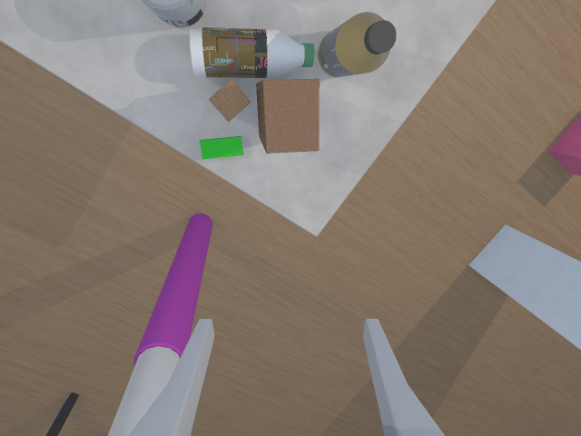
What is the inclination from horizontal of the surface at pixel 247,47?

approximately 9 degrees

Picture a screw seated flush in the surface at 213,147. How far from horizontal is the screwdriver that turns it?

approximately 90 degrees

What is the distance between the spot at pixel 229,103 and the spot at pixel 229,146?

approximately 0.11m

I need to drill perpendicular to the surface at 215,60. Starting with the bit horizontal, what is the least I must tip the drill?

approximately 68 degrees

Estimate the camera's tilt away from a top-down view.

approximately 22 degrees

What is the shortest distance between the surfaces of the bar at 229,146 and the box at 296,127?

approximately 0.03m

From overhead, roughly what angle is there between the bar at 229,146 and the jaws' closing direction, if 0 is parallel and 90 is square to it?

approximately 4 degrees

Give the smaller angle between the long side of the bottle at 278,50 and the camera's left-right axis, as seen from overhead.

approximately 0 degrees

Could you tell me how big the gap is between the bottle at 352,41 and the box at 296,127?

approximately 0.04m

